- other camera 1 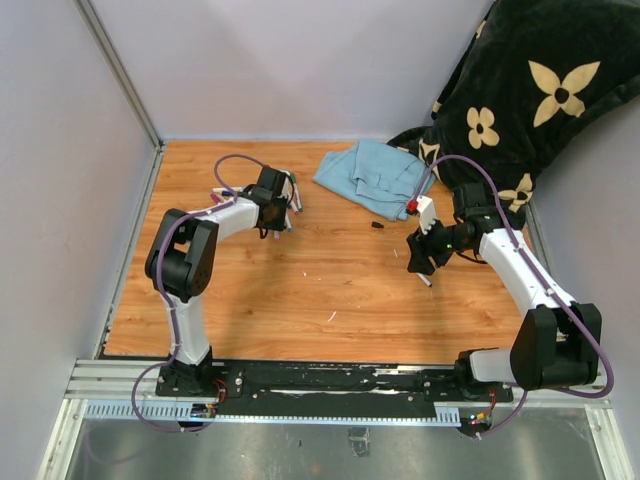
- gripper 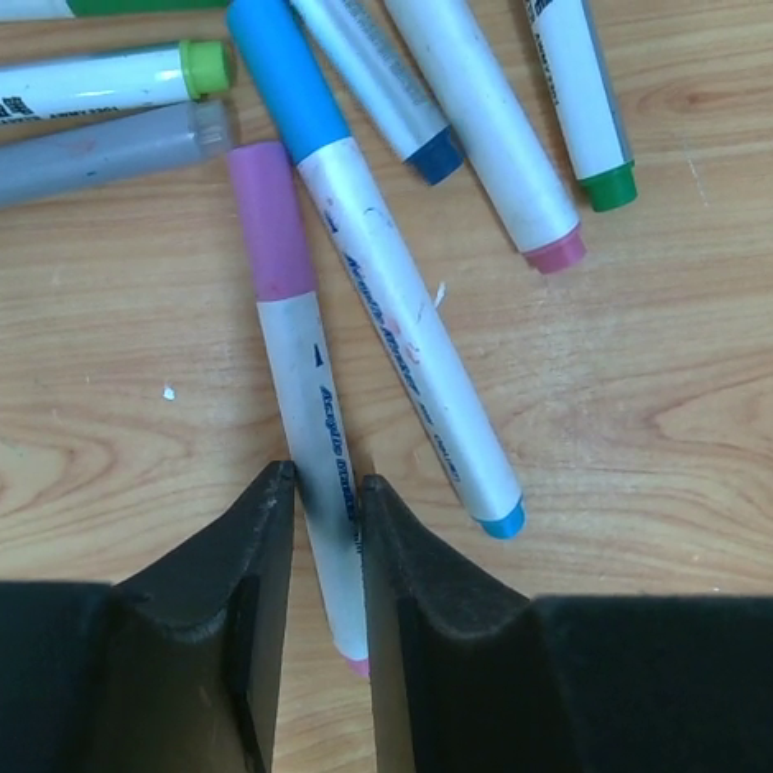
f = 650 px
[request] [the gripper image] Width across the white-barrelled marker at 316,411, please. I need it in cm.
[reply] 1.2 cm
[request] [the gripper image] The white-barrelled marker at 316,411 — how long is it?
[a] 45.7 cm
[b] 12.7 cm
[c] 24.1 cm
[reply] [b] 12.7 cm
